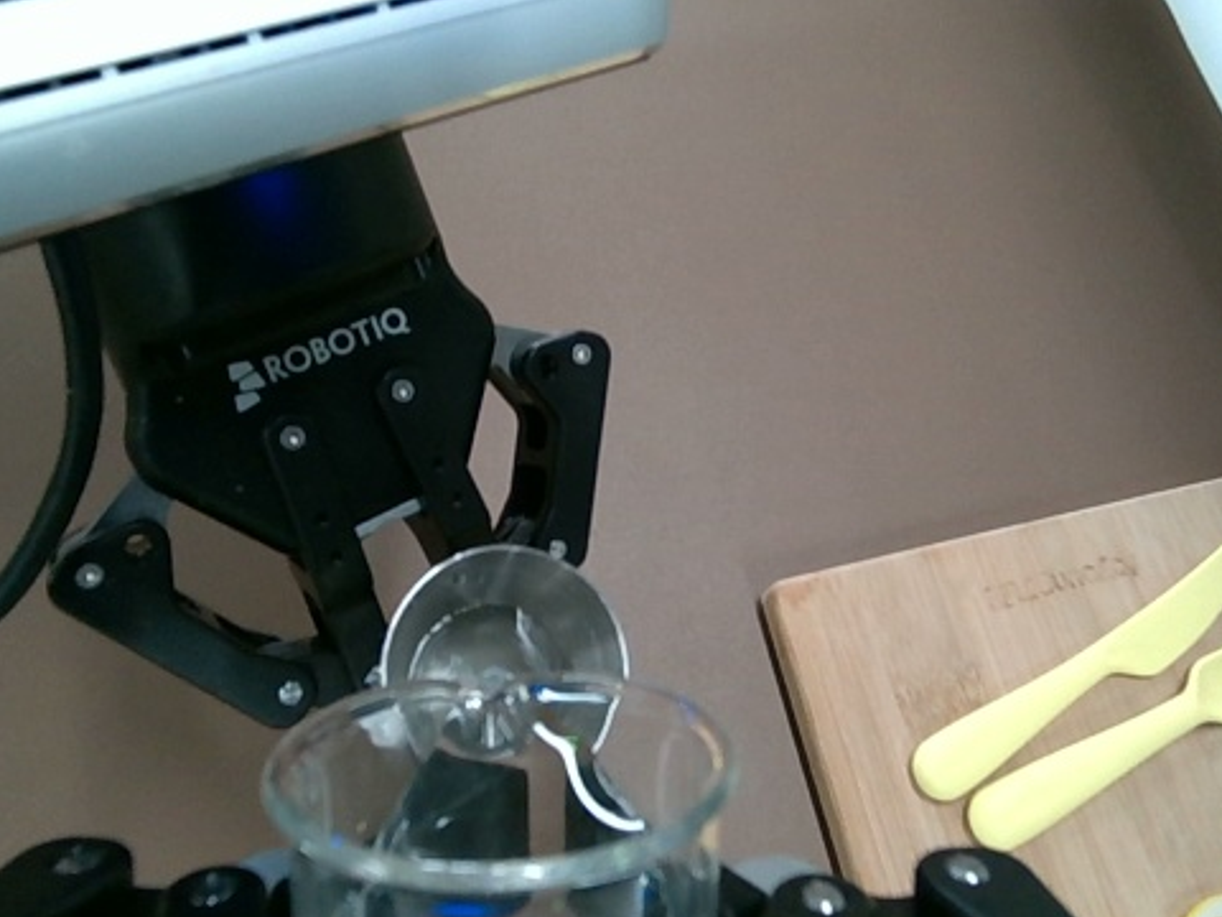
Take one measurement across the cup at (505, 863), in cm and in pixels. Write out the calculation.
True span ~ 4.5 cm
Endpoints: (291, 863), (716, 863)
Apparent span = 716 - 291 = 425 px
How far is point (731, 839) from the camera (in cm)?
36.0
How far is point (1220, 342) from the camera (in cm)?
46.2
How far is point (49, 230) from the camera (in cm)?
11.6
